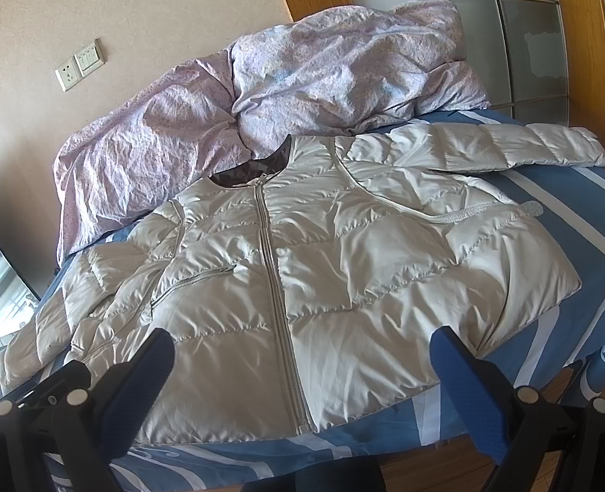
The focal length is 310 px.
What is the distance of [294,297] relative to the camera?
27.6 centimetres

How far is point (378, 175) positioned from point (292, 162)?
0.658 ft

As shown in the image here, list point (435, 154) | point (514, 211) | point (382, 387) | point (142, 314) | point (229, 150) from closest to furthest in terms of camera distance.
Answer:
point (382, 387) → point (514, 211) → point (142, 314) → point (435, 154) → point (229, 150)

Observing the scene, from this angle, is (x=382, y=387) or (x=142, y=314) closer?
(x=382, y=387)

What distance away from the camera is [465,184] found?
333mm

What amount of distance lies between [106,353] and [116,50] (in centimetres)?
77.1

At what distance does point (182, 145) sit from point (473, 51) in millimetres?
1107

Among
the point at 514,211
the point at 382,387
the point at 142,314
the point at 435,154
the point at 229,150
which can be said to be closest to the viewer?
the point at 382,387

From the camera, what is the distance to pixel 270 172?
57.8 centimetres

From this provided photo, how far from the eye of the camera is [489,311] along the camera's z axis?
0.192 meters

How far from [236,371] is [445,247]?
0.217 m

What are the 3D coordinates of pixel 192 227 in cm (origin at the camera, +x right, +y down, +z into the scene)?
(-18.4, -3.1, 49.4)

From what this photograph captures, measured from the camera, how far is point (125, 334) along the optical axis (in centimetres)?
31.8

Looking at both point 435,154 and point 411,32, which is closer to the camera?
point 435,154

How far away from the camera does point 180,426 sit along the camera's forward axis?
192mm

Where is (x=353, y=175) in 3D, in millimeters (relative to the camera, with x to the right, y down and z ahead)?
(77, -106, 456)

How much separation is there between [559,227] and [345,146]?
0.393m

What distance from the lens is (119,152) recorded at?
2.048ft

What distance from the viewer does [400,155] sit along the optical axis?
1.512 feet

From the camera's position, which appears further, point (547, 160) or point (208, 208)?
point (208, 208)

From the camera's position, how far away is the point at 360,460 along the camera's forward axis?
0.399 meters

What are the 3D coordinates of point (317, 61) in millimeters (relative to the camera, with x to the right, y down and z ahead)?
(31, -391, 571)

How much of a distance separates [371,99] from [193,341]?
590 millimetres
